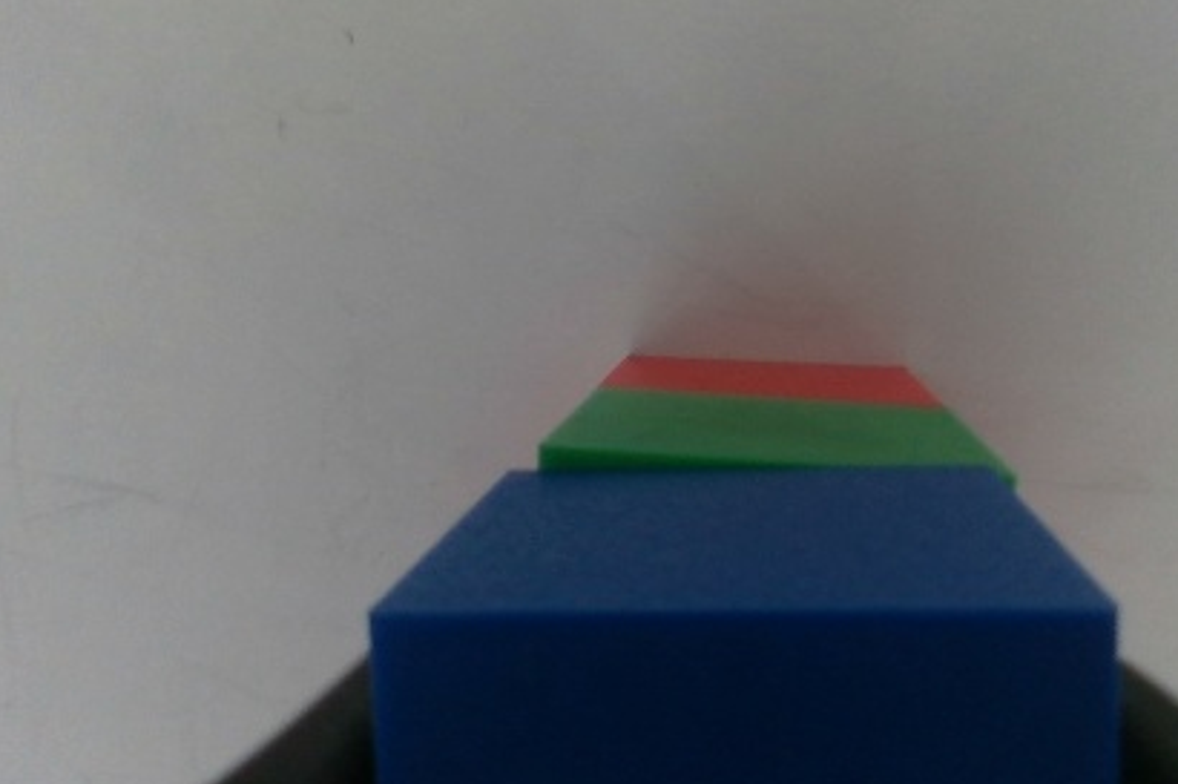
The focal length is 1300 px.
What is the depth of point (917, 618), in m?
0.100
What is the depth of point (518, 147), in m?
0.229
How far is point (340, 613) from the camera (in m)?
0.244
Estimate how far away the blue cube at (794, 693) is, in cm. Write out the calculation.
Physical span ≈ 5.7 cm
Endpoints: (377, 693), (1116, 693)
Span in pixels = 1116 - 377 = 739 px
Depth = focal length × physical span / span in pixels = 1300 × 5.7 / 739 = 10.0 cm
